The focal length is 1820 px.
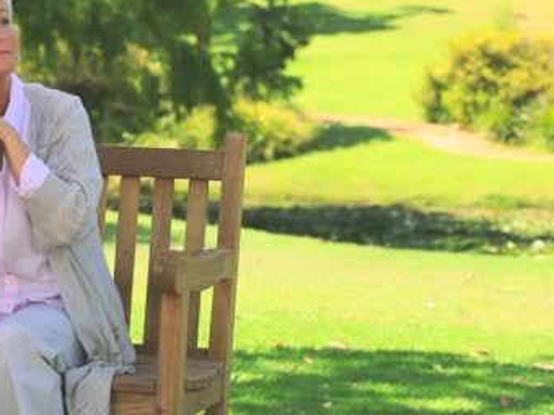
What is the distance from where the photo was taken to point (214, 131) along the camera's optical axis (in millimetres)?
21454

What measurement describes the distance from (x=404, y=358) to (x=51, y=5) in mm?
9814

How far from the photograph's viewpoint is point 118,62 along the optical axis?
2037 centimetres

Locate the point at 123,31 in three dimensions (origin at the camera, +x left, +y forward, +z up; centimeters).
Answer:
(153, 1796, 174)

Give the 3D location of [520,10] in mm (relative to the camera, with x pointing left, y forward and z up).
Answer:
(-5521, 41289, 4469)

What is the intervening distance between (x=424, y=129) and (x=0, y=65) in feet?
79.7

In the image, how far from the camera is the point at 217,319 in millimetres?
4761

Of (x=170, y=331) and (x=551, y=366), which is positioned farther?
(x=551, y=366)

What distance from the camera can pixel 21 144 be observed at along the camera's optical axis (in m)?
4.24

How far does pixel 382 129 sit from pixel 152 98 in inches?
300

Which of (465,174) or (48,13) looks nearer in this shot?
(48,13)

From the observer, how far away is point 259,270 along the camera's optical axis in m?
12.6

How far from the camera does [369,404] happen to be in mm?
6848

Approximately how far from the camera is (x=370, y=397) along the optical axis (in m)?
6.99

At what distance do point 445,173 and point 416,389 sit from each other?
55.0 feet

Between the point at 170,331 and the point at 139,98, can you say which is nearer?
the point at 170,331

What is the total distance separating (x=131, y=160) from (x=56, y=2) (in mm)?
12585

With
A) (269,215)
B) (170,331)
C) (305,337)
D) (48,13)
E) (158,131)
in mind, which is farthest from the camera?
(158,131)

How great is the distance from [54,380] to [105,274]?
1.21 feet

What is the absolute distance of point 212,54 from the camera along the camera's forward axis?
20356 mm

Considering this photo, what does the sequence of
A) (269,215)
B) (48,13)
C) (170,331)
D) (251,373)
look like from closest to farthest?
(170,331)
(251,373)
(48,13)
(269,215)

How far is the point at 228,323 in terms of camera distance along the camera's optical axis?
15.6ft

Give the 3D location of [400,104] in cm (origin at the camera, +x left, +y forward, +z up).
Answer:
(-206, 3053, 172)
